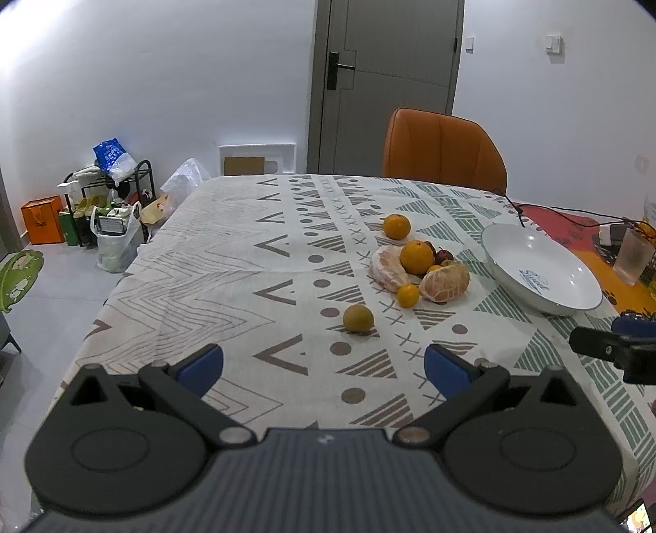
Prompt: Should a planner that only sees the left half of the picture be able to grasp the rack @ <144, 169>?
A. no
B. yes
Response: B.

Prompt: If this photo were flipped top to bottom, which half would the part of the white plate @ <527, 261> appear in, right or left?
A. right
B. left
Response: A.

